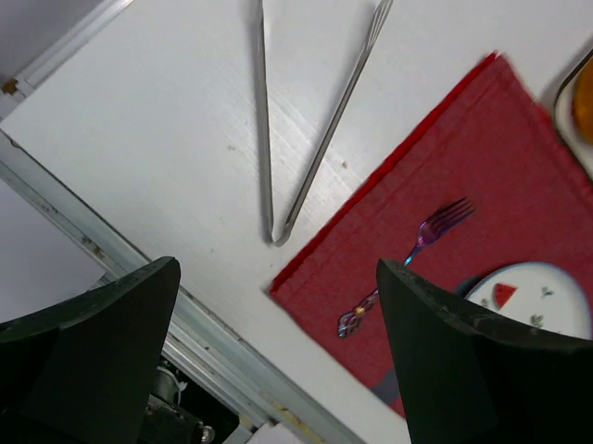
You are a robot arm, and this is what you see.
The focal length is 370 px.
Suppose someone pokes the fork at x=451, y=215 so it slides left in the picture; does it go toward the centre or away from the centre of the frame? toward the centre
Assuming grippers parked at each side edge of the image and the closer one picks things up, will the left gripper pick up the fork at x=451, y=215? no
